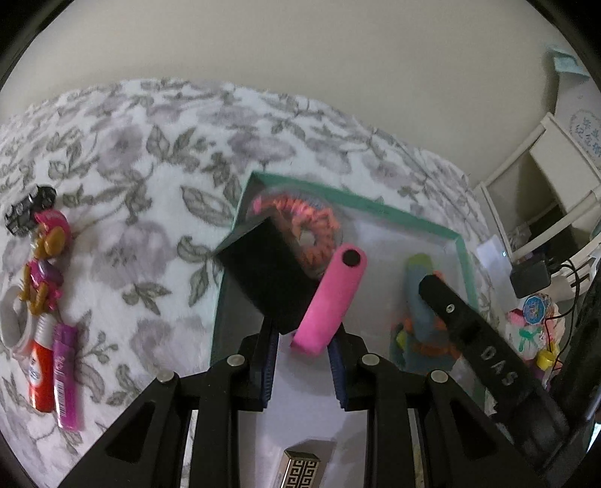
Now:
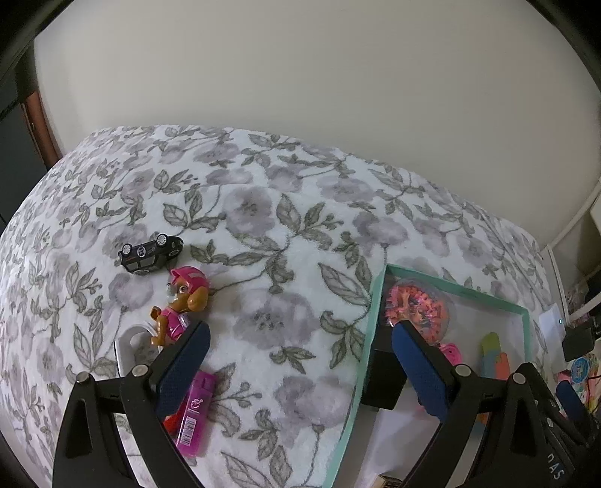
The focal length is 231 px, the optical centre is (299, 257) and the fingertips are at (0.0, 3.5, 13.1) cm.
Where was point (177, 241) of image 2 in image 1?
[48, 190]
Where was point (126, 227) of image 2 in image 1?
[18, 194]
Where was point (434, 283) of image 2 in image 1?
[322, 193]
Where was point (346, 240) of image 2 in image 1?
[216, 160]
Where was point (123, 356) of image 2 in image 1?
[5, 323]
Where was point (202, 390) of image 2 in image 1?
[63, 346]
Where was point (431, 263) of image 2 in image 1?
[326, 180]
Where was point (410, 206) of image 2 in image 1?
[303, 127]
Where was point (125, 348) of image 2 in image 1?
[8, 314]
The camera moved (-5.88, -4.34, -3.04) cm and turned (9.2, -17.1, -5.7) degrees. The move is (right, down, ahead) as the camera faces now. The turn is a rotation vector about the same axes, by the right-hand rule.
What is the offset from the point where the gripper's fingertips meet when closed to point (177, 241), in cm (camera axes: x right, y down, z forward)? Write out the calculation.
Same point in image 1: (48, 190)
Lens distortion: too large to triangulate
Depth: about 20.5 cm
Right of the camera: about -12.0 cm
Down from the camera: about -1.6 cm
Offset = (right, down, depth) - fingertips = (-12.0, -1.6, 20.5) - (0.0, 3.5, 13.1) = (-12.0, -5.1, 7.4) cm
Between the fingers? no
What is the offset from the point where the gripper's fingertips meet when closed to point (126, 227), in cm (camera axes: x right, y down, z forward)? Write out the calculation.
Same point in image 1: (18, 194)
Lens distortion: too large to triangulate
Depth: about 23.7 cm
Right of the camera: about -22.6 cm
Down from the camera: about -3.9 cm
Offset = (right, down, depth) - fingertips = (-22.6, -3.9, 23.7) - (0.0, 3.5, 13.1) = (-22.6, -7.4, 10.6) cm
Between the fingers? no
